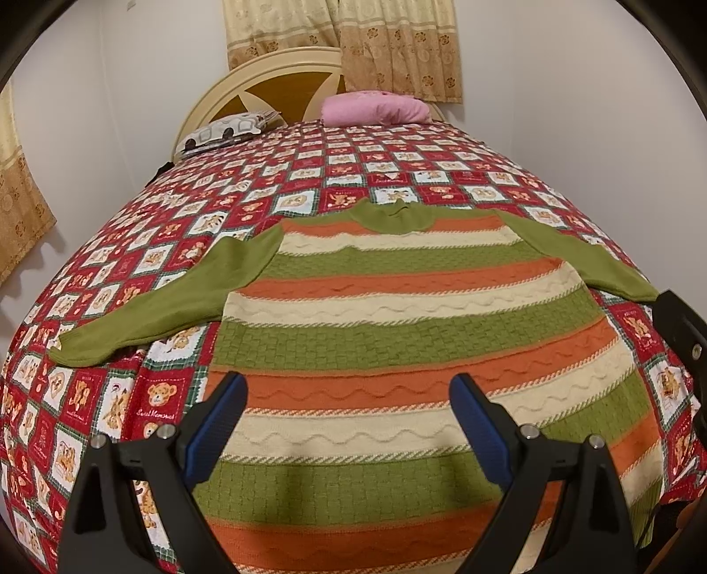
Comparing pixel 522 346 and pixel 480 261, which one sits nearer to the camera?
pixel 522 346

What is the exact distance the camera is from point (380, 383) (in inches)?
7.95

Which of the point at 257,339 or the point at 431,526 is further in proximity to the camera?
the point at 257,339

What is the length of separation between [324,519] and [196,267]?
0.347 meters

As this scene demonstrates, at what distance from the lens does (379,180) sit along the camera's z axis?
1.677 feet

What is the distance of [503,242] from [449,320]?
0.622ft

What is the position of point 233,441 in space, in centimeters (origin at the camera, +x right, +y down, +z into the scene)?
(-8.4, 10.4, 17.3)

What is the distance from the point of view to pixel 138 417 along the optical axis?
19.6 centimetres

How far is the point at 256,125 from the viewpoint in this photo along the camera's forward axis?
1173 mm

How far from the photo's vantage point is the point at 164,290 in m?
0.331

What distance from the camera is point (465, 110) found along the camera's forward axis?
4.580ft

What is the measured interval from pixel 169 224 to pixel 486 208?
0.645m

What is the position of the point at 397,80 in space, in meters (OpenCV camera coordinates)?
(0.316, -1.352, 1.221)

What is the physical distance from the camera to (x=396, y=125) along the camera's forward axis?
105.3 cm

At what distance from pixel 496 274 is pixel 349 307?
0.177 metres

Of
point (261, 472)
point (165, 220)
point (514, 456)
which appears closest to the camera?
point (514, 456)

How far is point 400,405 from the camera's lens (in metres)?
0.188
